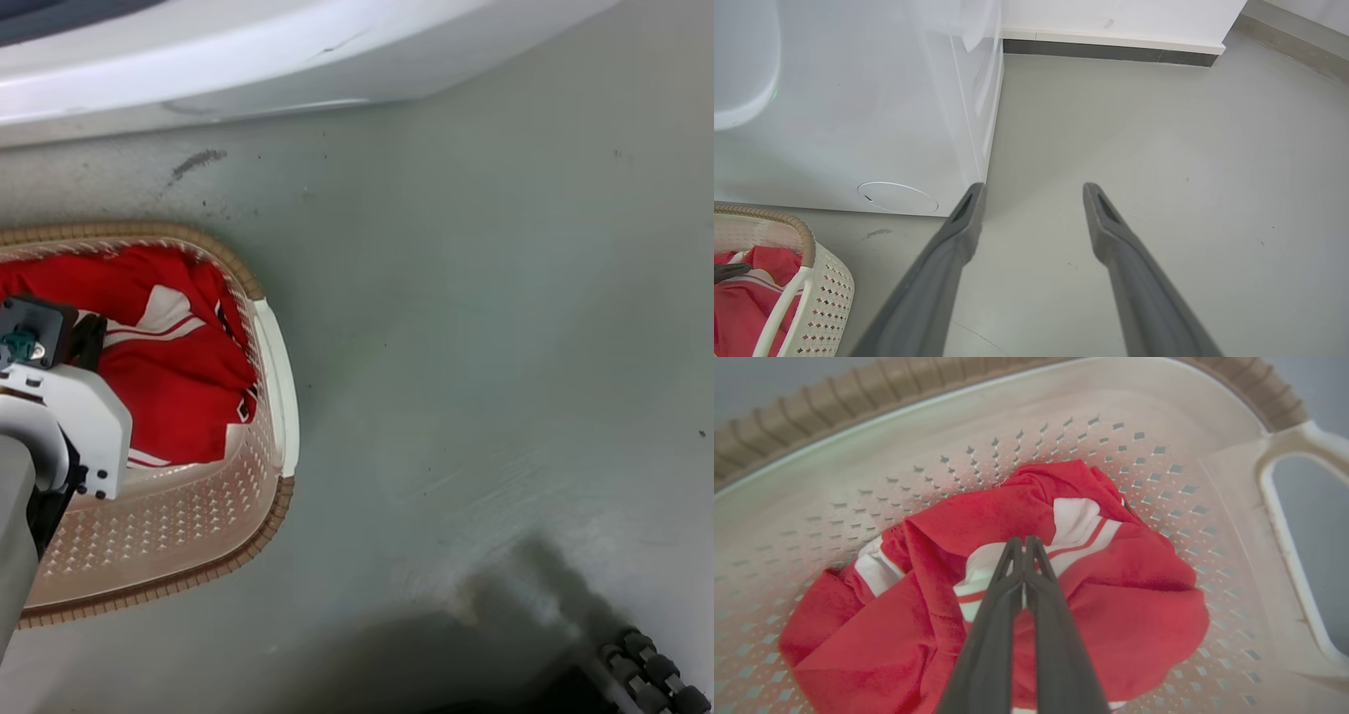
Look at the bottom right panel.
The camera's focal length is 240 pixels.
How far is the spot at (1072, 501) from the basket at pixel (862, 481)? (Unit: inches)
=> 4.7 inches.
What distance is the spot at (877, 436) from the camera at? (Unit: inches)
=> 3.5 inches.
How much distance separates the camera from the spot at (1072, 501)? (Unit: inches)
=> 6.6 inches.
Depth reading at the basket at pixel (862, 481)? (Unit: inches)
=> 4.3 inches.
